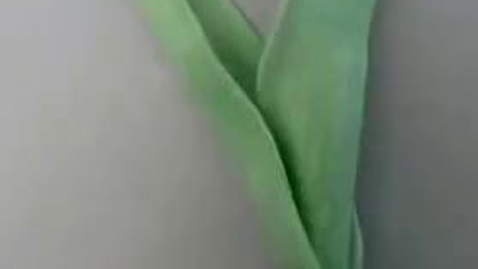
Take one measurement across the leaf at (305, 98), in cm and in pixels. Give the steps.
Actual size ~ 1.7 cm
Opposite edges: (258, 94), (363, 104)
Apparent size = sqrt((363 - 258)**2 + (104 - 94)**2) = 105 px
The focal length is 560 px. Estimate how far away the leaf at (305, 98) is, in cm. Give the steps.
Depth = focal length * actual size / apparent size = 560 * 1.7 / 105 = 9.1 cm
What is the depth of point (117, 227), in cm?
10.5
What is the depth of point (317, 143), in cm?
9.0
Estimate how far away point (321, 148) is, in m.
0.090
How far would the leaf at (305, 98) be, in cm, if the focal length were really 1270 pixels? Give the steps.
Depth = focal length * actual size / apparent size = 1270 * 1.7 / 105 = 20.6 cm
